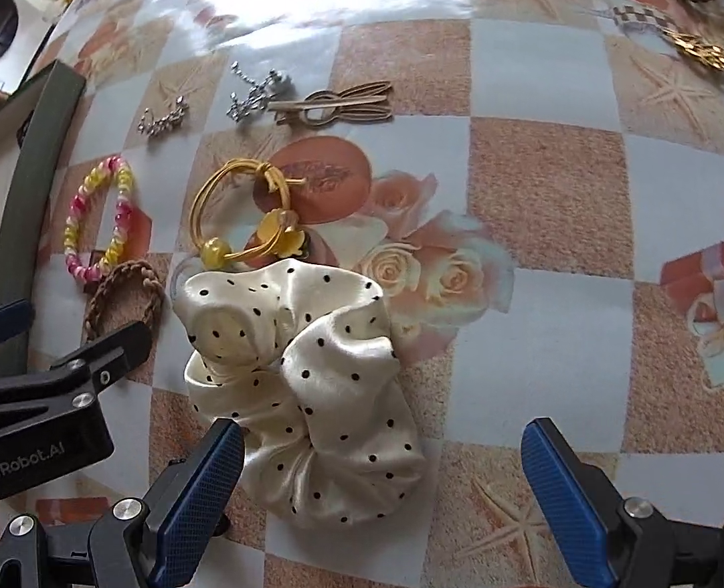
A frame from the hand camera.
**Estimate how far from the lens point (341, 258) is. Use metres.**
0.159 metres

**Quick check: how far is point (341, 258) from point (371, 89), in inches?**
3.2 inches

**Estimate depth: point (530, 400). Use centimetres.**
13.2 centimetres

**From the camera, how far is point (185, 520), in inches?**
2.9 inches

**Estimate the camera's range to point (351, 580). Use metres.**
0.134 metres

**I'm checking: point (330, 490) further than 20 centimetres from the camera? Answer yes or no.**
no

